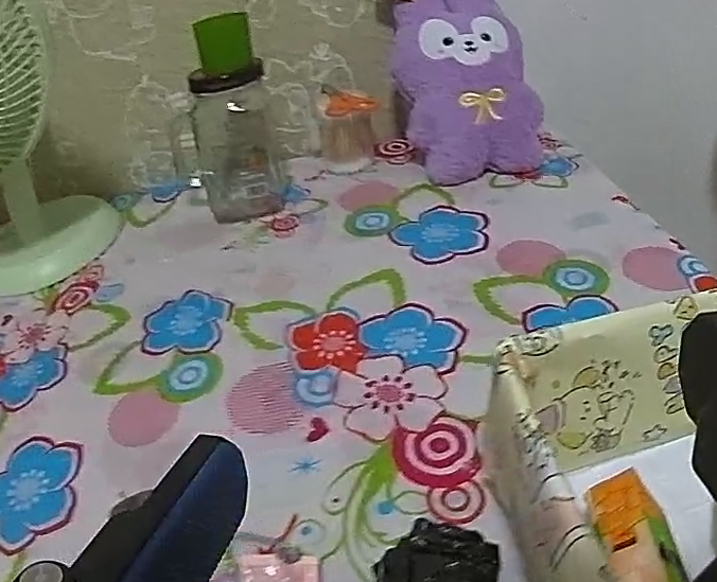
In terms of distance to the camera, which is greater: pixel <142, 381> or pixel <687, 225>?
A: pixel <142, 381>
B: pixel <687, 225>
B
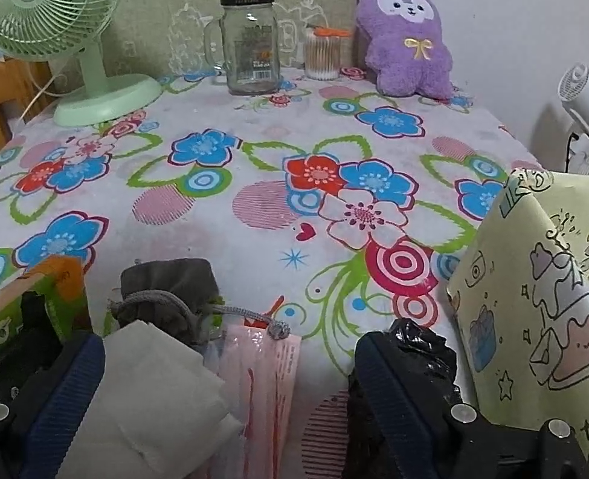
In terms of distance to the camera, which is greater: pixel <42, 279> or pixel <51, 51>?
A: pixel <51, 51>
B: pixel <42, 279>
A
